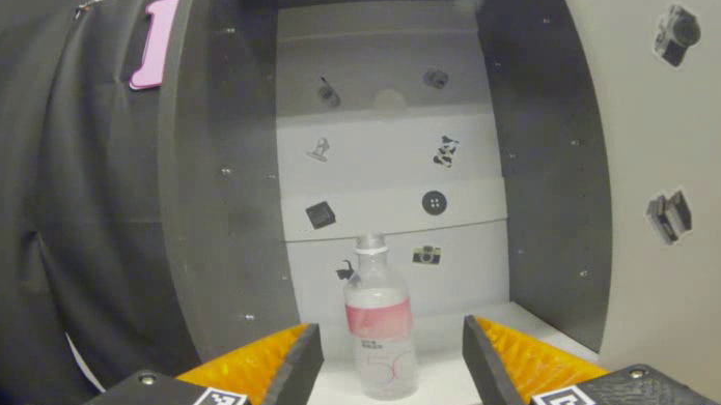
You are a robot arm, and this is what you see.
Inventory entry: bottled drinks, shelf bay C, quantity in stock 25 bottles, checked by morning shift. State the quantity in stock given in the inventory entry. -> The quantity in stock is 25 bottles.
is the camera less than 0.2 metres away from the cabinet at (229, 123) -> no
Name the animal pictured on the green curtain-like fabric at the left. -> The fabric is black, and no animal is visible on it.
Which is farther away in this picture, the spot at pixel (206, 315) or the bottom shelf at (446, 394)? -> For the spot at pixel (206, 315) versus the bottom shelf at (446, 394), the deeper object is the bottom shelf at (446, 394).
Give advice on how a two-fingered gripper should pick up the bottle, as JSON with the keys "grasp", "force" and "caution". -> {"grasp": "close the fingers on opposite sides of the body", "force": "gentle but firm", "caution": "keep it upright and avoid squeezing it out of shape"}
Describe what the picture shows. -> A gripper with orange-yellow pads reaches toward a clear bottle with a pink band, standing in a cabinet with dark sides and a pale back decorated with small stickers.
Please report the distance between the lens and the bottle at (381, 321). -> From the lens, the bottle at (381, 321) is about 0.295 metres away.
